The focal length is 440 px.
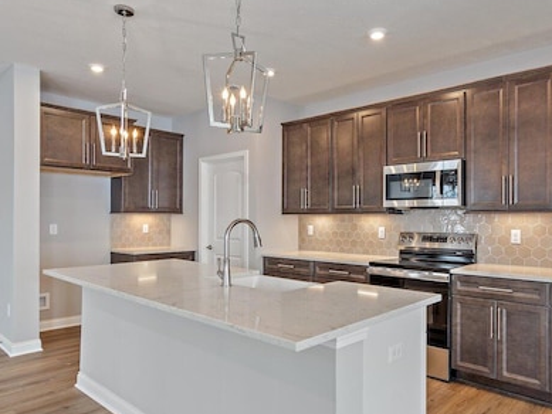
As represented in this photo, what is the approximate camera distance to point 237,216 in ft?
17.9

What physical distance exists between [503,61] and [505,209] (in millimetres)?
1334

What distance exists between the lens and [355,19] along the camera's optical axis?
3137 mm

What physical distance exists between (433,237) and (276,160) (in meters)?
2.08

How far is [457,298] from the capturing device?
333 centimetres

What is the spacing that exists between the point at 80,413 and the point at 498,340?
2958 mm

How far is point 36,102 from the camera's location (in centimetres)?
438

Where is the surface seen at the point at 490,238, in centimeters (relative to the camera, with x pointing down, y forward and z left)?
(28, 375, -188)

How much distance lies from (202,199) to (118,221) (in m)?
1.13

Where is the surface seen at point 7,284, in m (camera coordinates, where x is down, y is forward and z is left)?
(0.75, 4.39, 2.54)

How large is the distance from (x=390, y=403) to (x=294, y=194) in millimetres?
3364

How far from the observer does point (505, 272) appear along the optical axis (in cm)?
312

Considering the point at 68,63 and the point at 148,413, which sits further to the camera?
the point at 68,63

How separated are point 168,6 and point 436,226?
290 centimetres

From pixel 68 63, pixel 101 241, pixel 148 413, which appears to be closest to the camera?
pixel 148 413

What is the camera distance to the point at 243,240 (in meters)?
5.35

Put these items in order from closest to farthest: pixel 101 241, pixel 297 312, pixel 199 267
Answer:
pixel 297 312
pixel 199 267
pixel 101 241

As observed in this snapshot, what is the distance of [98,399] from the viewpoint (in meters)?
3.17

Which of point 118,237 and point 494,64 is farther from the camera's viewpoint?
point 118,237

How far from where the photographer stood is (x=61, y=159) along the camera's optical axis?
15.6ft

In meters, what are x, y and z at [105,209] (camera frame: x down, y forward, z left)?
(0.04, 5.75, 2.12)

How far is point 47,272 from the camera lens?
2937 mm

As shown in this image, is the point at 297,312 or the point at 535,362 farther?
the point at 535,362
